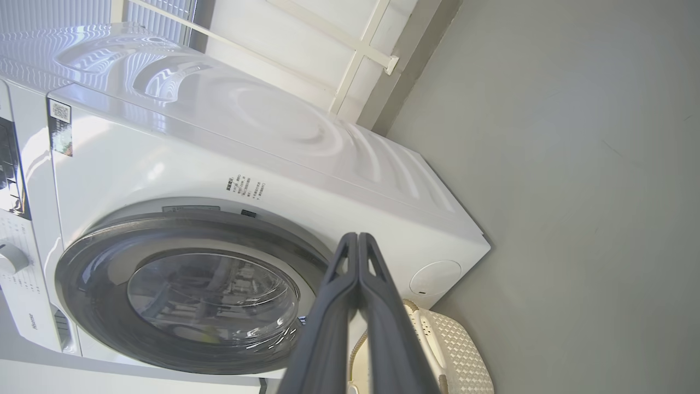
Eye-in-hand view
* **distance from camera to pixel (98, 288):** 37.9 cm
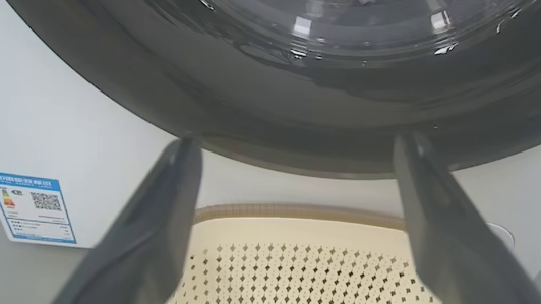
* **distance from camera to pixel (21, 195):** 49.1 cm
